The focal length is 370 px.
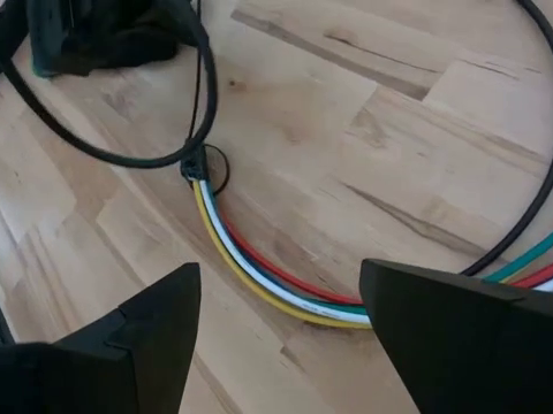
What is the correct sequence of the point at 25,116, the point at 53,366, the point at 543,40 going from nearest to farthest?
the point at 53,366, the point at 543,40, the point at 25,116

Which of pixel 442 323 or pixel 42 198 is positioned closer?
pixel 442 323

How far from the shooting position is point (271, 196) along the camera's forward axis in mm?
265

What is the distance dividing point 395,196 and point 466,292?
164mm

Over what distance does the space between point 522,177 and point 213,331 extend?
20.6 centimetres

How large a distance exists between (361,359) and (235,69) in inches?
9.52

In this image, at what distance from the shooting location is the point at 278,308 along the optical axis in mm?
240

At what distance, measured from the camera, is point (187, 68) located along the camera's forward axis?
34.0 cm

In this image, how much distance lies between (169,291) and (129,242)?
0.25 m

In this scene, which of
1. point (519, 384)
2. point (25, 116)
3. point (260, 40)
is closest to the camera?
point (519, 384)

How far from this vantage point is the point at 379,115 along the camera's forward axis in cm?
25.1

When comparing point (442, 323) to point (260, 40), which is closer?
point (442, 323)

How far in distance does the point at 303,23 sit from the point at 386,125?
0.12m

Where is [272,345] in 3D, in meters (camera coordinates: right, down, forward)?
(-0.003, 0.087, 0.233)

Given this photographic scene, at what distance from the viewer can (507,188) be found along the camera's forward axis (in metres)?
0.21

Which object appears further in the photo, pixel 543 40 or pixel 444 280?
pixel 543 40

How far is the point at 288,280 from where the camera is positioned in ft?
0.78

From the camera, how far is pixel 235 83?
1.018 ft

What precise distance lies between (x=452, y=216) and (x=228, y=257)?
0.446 feet

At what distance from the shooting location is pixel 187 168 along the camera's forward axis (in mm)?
281

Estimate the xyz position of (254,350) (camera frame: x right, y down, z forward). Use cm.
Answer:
(-1.5, 9.2, 23.7)

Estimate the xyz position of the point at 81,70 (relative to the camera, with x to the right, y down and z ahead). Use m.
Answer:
(-0.142, -0.100, 0.260)

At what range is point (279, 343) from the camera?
0.23 metres
